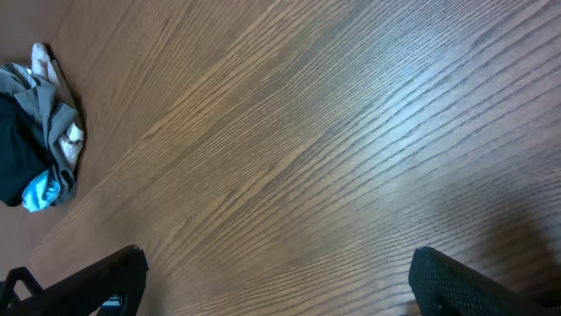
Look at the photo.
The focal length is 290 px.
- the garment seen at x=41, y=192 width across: 5.8 cm
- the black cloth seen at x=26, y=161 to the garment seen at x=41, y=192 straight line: 7.5 cm
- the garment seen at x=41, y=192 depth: 57.8 cm
